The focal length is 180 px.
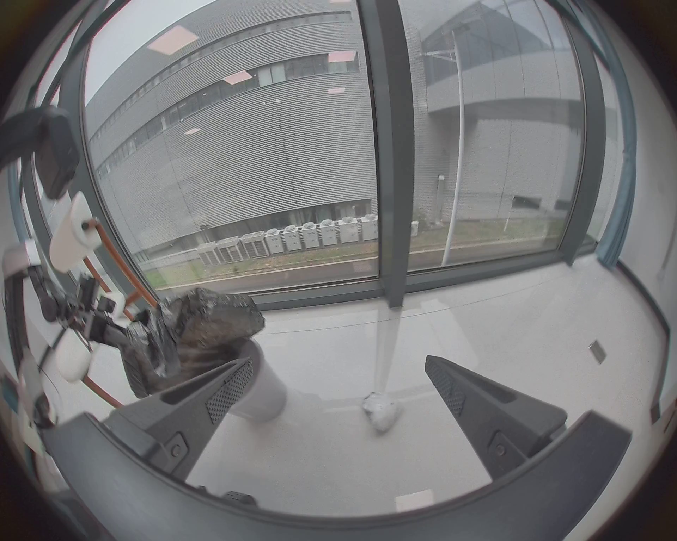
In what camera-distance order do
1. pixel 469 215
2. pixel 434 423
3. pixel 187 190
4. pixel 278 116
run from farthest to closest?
1. pixel 469 215
2. pixel 187 190
3. pixel 278 116
4. pixel 434 423

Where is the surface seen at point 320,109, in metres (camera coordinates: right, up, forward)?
(-0.057, 0.533, 0.482)

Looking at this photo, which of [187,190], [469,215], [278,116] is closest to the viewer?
[278,116]

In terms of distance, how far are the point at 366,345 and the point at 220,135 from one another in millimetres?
950

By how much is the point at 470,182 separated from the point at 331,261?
2.398 feet

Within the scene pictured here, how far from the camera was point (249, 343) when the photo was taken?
1.487 ft

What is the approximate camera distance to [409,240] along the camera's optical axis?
59.6 cm

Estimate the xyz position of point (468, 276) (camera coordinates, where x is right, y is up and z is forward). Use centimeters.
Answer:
(68.6, -3.0, 83.1)

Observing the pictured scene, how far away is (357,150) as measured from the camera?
57.2 centimetres

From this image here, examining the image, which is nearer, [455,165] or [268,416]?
[268,416]

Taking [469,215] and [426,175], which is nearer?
[426,175]

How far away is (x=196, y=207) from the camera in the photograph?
64.2 centimetres

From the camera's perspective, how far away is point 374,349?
25.47 inches

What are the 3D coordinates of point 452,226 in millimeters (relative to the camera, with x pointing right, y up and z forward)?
(540, 207, 756)

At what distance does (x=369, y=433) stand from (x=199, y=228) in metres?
1.023

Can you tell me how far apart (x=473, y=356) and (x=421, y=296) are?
1.160ft

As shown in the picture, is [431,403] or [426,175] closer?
[431,403]

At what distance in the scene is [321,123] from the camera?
0.510 metres

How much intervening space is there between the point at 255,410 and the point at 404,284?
67.4 cm

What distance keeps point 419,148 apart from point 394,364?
78.9 cm

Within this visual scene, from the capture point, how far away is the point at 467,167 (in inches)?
23.62

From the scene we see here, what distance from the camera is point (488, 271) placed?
822mm

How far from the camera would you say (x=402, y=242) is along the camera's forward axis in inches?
23.62
